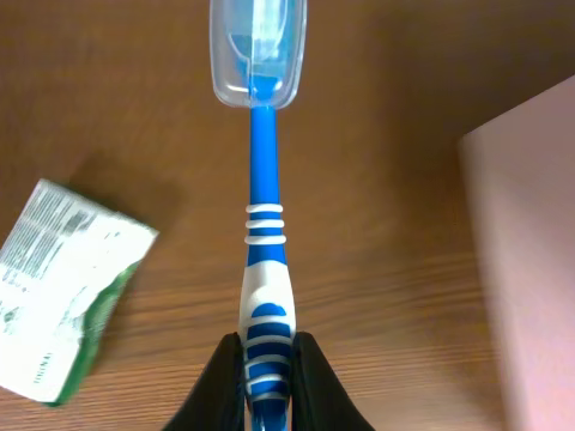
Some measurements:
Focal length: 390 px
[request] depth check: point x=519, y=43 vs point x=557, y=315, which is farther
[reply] Point x=519, y=43
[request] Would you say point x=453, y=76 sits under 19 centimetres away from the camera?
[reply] Nope
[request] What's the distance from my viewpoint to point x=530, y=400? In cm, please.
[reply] Around 21.6 centimetres
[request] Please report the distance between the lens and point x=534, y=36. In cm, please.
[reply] Around 27.6 centimetres
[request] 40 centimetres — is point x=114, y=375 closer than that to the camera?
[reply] Yep
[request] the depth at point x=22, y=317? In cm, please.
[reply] Around 16.3 centimetres
